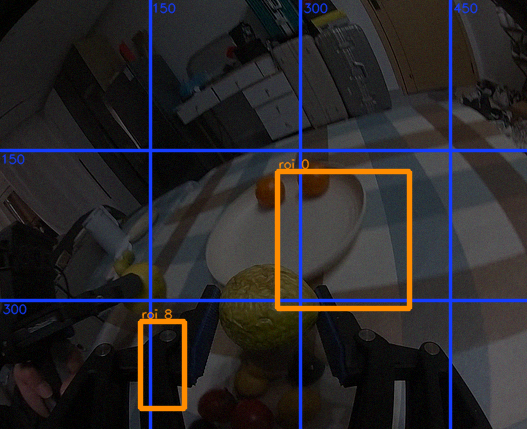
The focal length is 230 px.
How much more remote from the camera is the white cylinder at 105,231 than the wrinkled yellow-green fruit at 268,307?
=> 848 mm
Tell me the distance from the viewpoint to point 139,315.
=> 172 mm
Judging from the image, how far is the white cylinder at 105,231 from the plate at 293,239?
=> 1068 mm
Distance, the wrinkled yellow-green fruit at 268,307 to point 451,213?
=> 199 mm
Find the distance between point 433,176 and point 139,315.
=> 341 mm
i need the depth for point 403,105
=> 1481 mm
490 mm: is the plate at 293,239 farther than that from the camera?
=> no
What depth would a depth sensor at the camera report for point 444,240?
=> 151 mm
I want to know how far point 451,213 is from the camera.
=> 164 mm
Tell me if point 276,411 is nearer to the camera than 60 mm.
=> no
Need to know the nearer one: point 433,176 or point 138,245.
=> point 433,176
